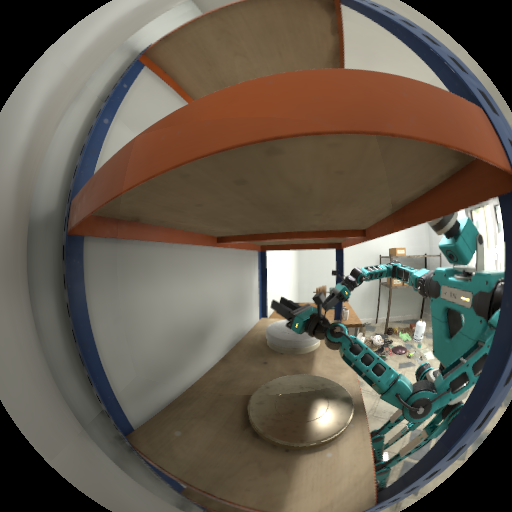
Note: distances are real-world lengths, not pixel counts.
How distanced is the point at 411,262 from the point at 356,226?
11.246 feet

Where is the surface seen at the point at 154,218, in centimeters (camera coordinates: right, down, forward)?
(-17.2, -6.3, 26.1)

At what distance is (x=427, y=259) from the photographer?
2313 mm

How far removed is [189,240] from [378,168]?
415mm

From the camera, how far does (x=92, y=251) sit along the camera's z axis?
191 millimetres

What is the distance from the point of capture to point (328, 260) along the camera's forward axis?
3020mm

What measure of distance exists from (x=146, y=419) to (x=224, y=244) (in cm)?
56.7

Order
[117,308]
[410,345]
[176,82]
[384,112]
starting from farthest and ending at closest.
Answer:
[410,345], [176,82], [117,308], [384,112]

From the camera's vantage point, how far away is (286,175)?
140 mm

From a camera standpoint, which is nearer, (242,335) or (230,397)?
(230,397)

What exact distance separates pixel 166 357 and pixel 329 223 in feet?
1.54

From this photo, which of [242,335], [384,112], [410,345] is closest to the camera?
[384,112]

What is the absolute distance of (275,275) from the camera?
1354mm

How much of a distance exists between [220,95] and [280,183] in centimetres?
11.1

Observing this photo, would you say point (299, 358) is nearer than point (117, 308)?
No

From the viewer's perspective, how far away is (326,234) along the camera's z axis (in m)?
0.44

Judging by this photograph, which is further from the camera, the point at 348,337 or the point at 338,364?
the point at 338,364

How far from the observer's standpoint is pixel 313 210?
0.830 feet

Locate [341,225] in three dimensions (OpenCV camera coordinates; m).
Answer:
(0.196, -0.070, 0.370)

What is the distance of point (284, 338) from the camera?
1.870ft

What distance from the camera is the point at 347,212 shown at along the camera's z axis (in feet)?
0.83

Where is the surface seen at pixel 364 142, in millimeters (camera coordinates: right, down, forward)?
(68, -71, 80)

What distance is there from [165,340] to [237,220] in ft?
1.00
